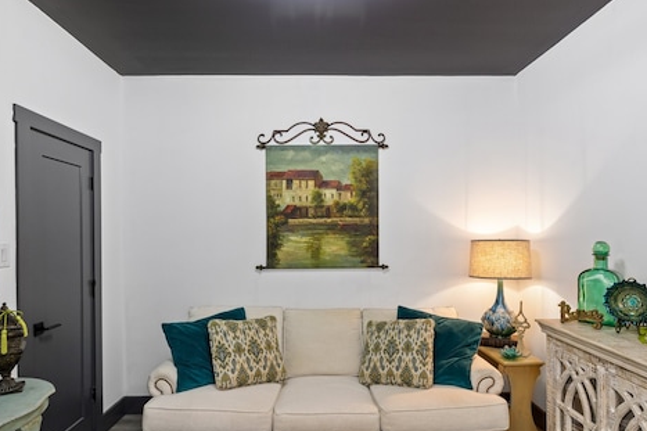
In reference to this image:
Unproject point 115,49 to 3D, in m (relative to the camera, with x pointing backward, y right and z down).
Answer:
(-3.19, -1.42, -1.13)

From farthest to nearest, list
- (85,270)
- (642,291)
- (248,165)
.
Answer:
(248,165) > (85,270) > (642,291)

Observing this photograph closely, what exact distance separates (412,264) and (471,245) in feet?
1.63

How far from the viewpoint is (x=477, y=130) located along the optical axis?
376 centimetres

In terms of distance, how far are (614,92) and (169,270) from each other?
327 centimetres

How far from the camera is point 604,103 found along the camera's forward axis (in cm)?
268

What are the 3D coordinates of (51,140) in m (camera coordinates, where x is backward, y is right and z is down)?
(-2.79, -1.64, -0.45)

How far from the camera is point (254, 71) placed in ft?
11.9

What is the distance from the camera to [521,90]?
3.71 metres

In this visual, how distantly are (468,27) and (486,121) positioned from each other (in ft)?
3.50

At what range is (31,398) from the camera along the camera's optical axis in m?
1.96

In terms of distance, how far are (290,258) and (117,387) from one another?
169 cm

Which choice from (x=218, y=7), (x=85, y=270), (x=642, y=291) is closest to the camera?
(x=642, y=291)

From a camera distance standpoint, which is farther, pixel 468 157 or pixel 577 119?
pixel 468 157

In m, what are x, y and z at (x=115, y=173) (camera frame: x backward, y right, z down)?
(-3.59, -1.62, -0.32)

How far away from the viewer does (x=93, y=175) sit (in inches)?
128

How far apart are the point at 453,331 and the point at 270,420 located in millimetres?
1280

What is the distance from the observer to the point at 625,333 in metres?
2.15

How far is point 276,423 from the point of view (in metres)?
2.49

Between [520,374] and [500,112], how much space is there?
207 cm

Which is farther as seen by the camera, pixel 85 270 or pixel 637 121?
pixel 85 270

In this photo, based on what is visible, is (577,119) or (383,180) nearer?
(577,119)

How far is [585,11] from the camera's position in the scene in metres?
2.73
